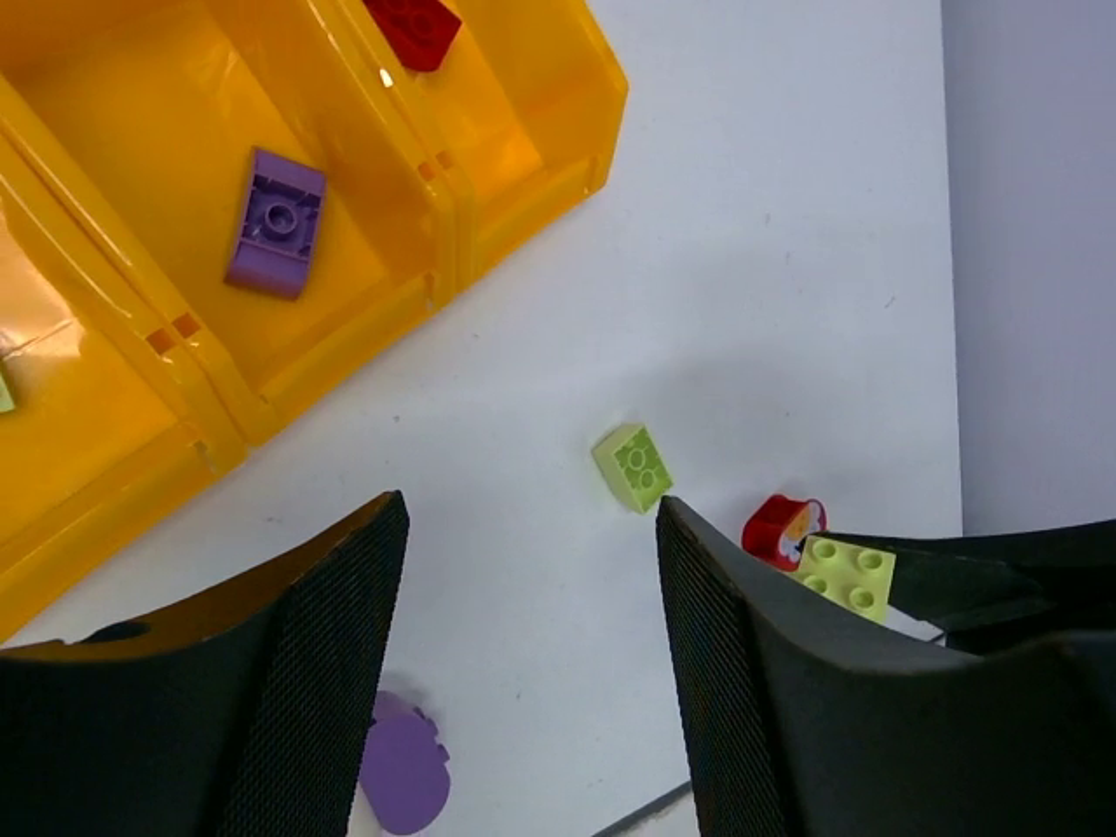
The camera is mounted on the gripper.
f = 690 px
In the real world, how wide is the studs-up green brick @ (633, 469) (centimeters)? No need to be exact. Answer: roughly 4 cm
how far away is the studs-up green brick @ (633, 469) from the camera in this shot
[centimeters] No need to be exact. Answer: I'd estimate 42 cm.
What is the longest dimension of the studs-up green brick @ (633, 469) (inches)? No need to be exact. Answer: I make the studs-up green brick @ (633, 469) about 2 in.
